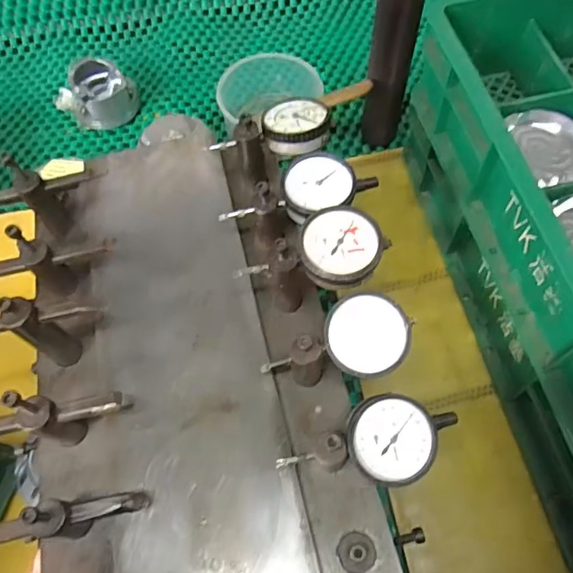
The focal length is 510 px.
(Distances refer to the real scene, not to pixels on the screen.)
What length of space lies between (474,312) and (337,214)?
264mm

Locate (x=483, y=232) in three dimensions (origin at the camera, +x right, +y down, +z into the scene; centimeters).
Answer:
(18.1, -4.9, 46.5)

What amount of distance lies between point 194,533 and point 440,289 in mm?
368

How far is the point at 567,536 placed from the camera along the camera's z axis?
0.43m

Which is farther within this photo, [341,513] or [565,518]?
[565,518]

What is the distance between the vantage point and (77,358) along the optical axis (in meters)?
0.39

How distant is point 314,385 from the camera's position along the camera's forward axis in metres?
0.37

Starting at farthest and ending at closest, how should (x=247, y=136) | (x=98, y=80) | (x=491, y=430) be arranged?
1. (x=98, y=80)
2. (x=491, y=430)
3. (x=247, y=136)

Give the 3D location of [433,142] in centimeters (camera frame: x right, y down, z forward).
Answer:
(15.1, -14.8, 51.9)

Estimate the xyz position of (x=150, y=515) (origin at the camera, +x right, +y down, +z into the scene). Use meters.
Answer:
(-0.088, 0.148, 0.327)

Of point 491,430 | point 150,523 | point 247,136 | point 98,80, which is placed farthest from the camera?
point 98,80

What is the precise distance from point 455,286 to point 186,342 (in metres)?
0.32

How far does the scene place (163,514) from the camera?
32.7cm

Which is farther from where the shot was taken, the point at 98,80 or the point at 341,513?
the point at 98,80

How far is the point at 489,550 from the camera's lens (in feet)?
1.49

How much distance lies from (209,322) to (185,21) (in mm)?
607

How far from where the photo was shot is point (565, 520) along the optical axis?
0.42m

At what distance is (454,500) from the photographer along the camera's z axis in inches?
18.20

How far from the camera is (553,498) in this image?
0.44 metres

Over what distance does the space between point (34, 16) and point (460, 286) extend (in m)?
0.75

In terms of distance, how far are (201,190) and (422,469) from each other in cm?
28.7

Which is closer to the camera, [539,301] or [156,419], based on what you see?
[156,419]

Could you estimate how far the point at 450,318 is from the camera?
54.9 centimetres
